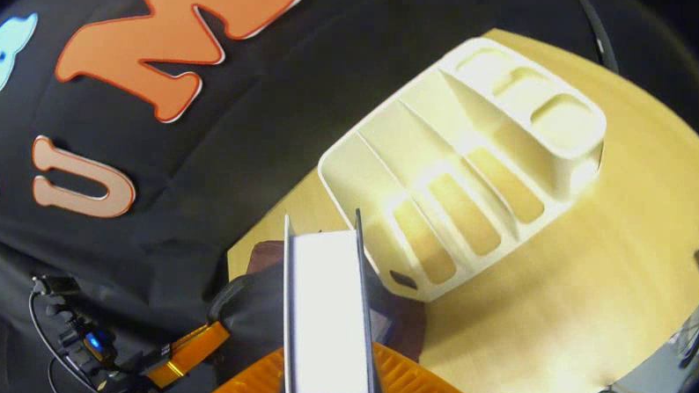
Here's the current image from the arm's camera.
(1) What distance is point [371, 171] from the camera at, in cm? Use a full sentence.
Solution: Point [371, 171] is at a depth of 44.9cm.
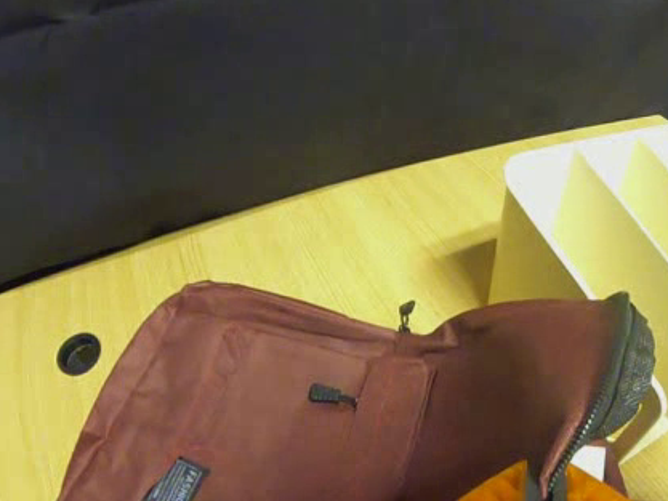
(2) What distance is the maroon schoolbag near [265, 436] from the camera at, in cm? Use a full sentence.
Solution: The maroon schoolbag near [265, 436] is at a depth of 30.9cm.
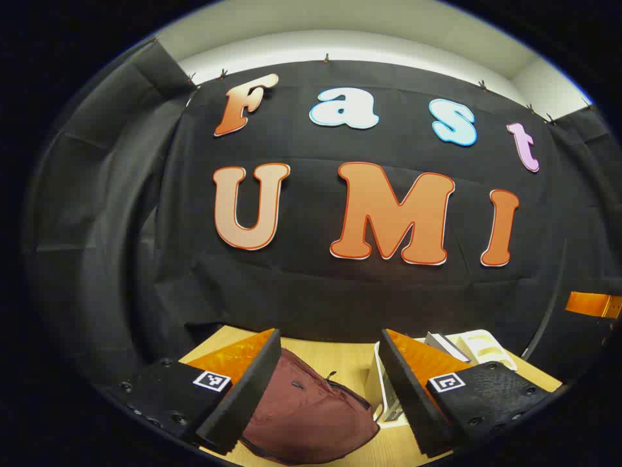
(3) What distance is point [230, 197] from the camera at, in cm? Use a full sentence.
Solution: Point [230, 197] is at a depth of 64.3cm.
